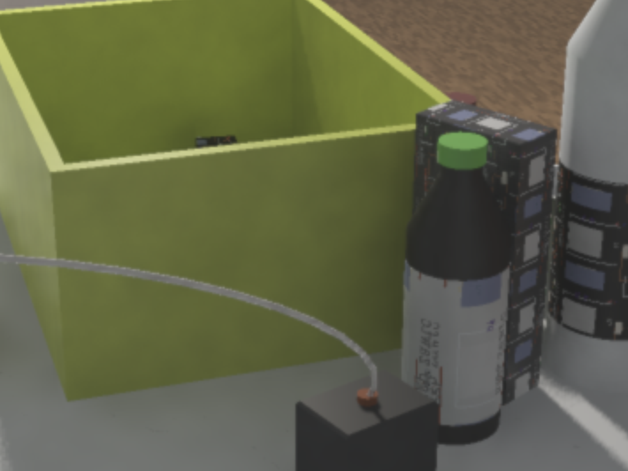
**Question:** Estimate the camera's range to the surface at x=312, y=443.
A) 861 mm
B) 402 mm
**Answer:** A) 861 mm

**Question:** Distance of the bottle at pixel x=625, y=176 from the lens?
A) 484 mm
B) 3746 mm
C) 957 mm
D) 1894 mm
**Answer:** C) 957 mm

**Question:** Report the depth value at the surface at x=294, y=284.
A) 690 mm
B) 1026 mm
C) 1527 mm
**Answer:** B) 1026 mm

